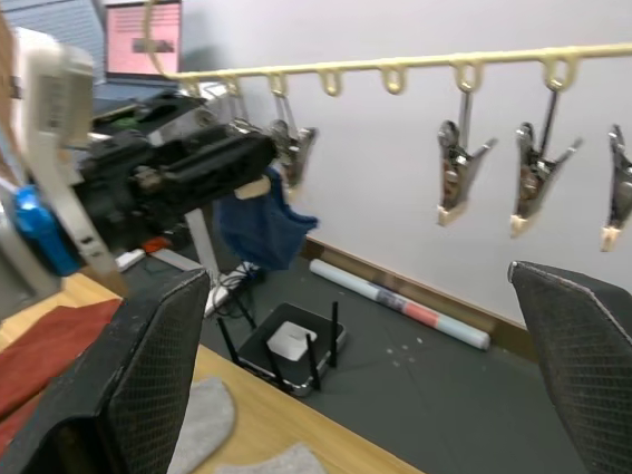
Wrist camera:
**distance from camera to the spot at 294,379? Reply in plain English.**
98.2cm.

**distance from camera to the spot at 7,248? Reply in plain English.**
20.0cm.

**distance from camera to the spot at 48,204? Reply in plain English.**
20.4cm.

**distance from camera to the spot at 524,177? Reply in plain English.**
19.5cm.

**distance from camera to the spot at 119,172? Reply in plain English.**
21.9cm.

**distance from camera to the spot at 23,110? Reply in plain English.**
18.1cm.

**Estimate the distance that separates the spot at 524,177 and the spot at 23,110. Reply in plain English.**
About 22.0cm, straight-line.

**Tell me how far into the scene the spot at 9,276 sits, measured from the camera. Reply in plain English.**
Approximately 20.6cm.

